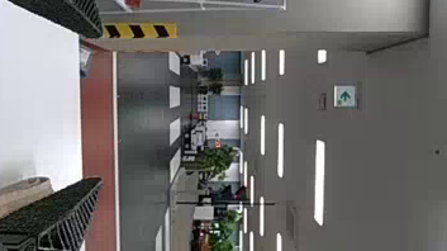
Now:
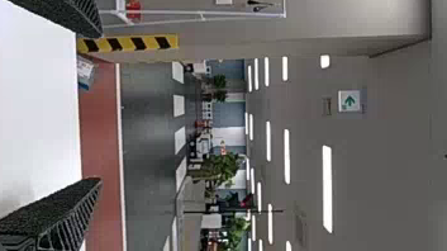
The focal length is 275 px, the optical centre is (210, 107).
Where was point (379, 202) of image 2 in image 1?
[370, 196]
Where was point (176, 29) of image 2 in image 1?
[175, 18]
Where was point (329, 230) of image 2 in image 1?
[320, 223]
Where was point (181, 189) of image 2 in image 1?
[175, 180]
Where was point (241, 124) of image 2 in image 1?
[236, 118]
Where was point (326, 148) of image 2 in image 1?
[320, 143]
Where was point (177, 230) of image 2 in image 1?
[170, 220]
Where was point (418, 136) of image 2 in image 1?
[411, 132]
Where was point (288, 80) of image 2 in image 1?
[284, 74]
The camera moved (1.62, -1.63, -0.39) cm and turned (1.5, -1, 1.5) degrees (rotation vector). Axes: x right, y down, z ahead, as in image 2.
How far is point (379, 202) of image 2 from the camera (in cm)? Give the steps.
Match in image 1: (370, 196)
Lens distortion: small
Corrected for the turn = (370, 196) rotated by (-1.5, 1, -1.5) degrees = (380, 201)
Shift in x = 380 - 379 = 1 px, too small to triangulate
Estimated depth ≈ 278.2 cm
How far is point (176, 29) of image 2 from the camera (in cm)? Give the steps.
Match in image 1: (175, 18)
Lens distortion: small
Corrected for the turn = (175, 18) rotated by (-1.5, 1, -1.5) degrees = (178, 27)
Shift in x = 178 - 176 = 2 px, too small to triangulate
Estimated depth ≈ 209.2 cm
